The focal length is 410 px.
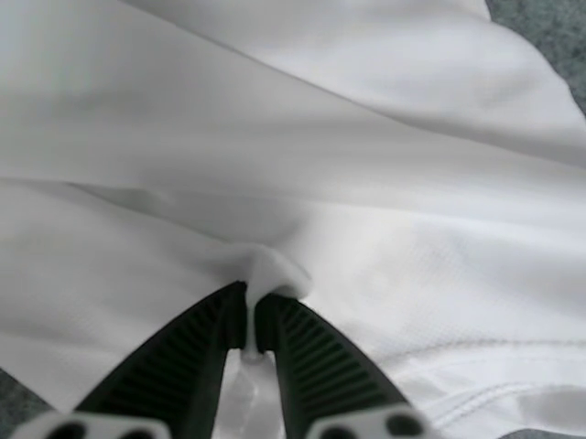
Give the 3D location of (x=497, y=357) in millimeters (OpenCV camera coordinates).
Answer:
(72, 49, 143)

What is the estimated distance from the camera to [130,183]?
0.458 feet

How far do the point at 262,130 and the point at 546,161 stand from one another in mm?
100

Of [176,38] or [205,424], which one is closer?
[205,424]

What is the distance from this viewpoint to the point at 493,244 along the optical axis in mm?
147

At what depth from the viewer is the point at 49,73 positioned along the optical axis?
137 millimetres

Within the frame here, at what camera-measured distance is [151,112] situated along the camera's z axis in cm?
13.9

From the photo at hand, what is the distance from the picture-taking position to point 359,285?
0.470 ft

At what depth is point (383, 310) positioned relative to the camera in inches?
5.62

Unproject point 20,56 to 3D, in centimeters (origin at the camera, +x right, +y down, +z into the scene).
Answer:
(-8.6, -5.1, 13.5)

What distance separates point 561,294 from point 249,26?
5.62 inches

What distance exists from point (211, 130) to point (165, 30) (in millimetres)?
38

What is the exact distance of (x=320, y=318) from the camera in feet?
0.40

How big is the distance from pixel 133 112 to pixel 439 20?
10.9cm

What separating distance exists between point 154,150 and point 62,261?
4.8 cm

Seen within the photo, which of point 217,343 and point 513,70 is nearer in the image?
point 217,343

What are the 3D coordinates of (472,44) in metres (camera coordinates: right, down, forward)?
(0.064, -0.059, 0.145)

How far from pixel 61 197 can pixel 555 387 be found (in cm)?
18.1

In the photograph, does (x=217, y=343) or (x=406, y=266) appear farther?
(x=406, y=266)

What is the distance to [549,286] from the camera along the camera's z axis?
5.75 inches

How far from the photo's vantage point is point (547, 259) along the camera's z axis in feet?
0.48
